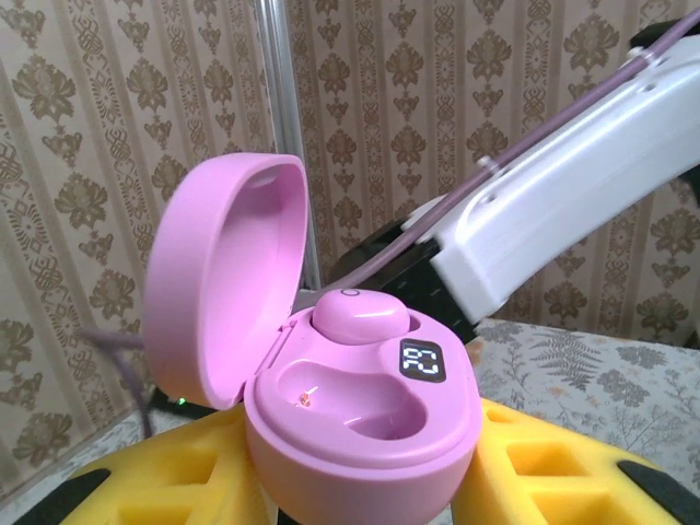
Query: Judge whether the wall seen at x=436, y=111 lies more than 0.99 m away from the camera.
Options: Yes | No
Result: No
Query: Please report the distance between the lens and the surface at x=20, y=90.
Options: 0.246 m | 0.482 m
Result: 0.482 m
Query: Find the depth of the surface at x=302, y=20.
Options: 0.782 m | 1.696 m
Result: 0.782 m
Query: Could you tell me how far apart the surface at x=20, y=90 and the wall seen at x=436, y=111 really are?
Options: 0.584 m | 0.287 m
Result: 0.584 m
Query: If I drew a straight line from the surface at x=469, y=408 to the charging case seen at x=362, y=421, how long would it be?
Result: 0.018 m
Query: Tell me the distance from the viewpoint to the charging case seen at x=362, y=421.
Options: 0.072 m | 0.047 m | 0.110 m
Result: 0.072 m
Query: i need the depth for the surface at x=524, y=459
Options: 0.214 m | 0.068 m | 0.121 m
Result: 0.068 m
